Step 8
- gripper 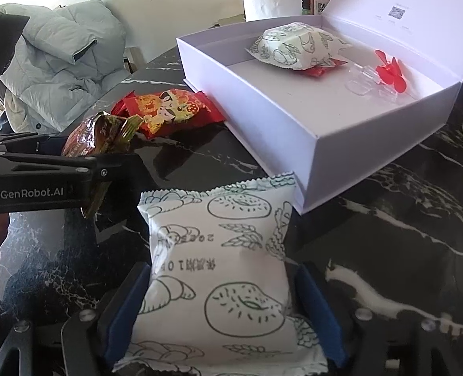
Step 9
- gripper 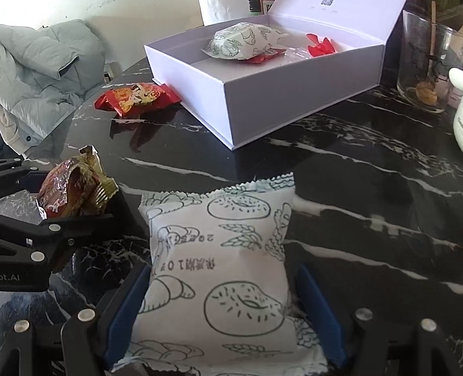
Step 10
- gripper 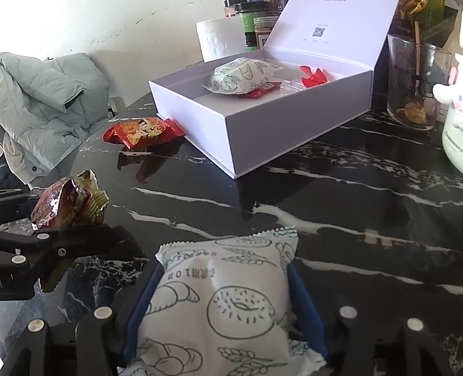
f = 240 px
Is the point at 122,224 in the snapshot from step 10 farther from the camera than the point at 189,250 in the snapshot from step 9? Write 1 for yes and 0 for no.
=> 1
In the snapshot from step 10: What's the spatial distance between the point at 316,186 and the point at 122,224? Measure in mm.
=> 166 millimeters
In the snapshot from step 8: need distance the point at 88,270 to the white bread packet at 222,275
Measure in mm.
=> 106 millimeters
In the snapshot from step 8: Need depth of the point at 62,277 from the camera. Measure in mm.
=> 132 millimeters
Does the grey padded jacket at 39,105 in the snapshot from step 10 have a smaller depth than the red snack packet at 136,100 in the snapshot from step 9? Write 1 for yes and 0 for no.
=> 0
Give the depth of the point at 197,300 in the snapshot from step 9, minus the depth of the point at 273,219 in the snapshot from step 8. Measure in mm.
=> -35 millimeters
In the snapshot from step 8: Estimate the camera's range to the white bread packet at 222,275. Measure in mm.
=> 85 millimeters
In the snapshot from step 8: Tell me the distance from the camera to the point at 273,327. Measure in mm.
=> 77 millimeters
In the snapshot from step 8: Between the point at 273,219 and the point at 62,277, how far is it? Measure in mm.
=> 148 millimeters
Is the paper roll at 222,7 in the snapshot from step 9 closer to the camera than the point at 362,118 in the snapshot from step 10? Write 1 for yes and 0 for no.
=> 0
